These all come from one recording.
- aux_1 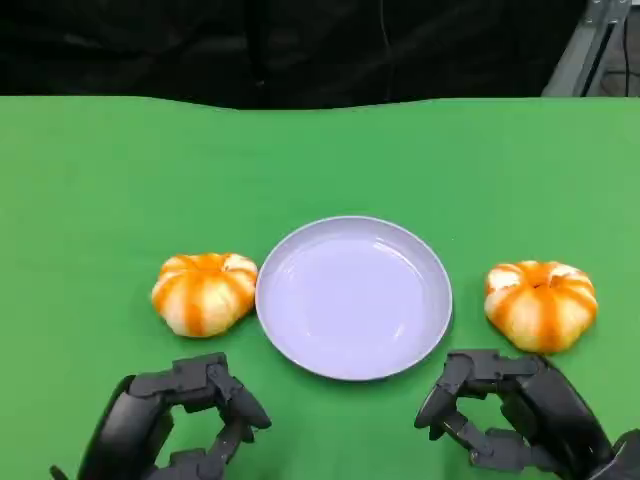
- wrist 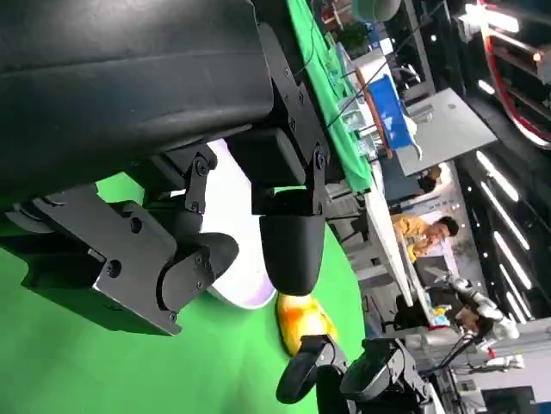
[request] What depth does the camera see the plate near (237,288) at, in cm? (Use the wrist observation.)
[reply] 33 cm
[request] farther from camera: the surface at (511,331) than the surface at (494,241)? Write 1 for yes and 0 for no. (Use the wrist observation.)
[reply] 0
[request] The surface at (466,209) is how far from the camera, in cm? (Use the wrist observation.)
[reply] 515 cm
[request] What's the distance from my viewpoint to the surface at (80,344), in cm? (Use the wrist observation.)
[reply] 18 cm
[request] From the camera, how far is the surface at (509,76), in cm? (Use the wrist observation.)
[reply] 491 cm
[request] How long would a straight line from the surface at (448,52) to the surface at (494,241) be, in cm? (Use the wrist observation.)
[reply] 306 cm
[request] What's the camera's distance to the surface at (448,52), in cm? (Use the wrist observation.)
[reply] 535 cm
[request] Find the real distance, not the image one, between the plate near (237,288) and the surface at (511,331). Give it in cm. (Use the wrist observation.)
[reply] 230 cm
